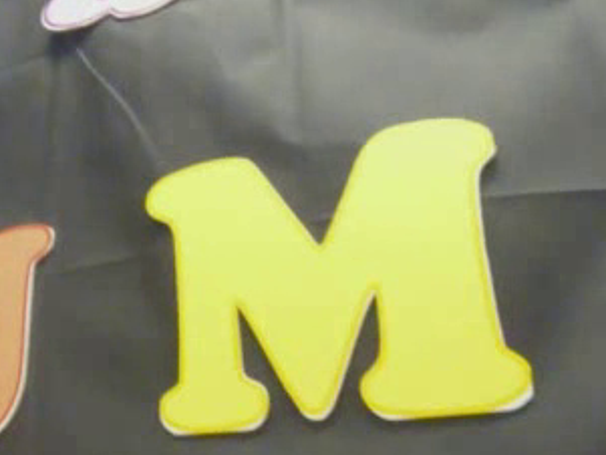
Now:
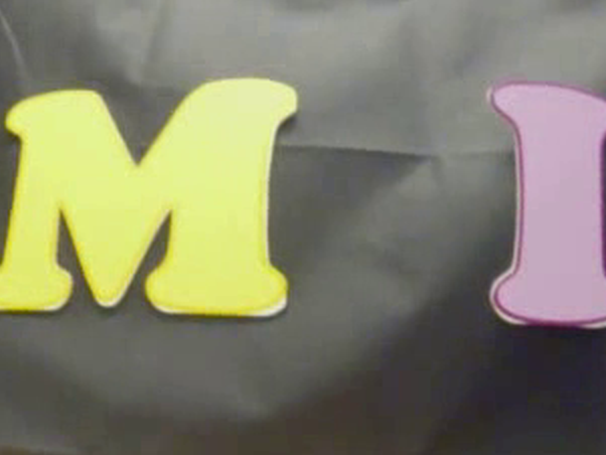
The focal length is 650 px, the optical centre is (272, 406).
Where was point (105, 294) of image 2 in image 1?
[313, 405]
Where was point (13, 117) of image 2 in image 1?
[153, 200]
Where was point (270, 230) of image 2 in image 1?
[498, 303]
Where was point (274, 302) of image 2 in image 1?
[521, 392]
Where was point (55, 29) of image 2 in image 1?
[174, 88]
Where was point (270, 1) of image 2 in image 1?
[414, 24]
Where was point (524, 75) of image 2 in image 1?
out of view
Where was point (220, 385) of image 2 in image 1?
out of view
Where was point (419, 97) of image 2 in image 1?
out of view
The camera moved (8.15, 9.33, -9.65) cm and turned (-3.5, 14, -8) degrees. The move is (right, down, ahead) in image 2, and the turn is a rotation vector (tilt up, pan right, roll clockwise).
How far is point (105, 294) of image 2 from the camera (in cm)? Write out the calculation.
Match in image 1: (313, 405)
Lens distortion: too large to triangulate
Depth ~ 68.3 cm
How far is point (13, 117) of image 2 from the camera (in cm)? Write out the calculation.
Match in image 1: (153, 200)
Lens distortion: too large to triangulate
Depth ~ 70.9 cm
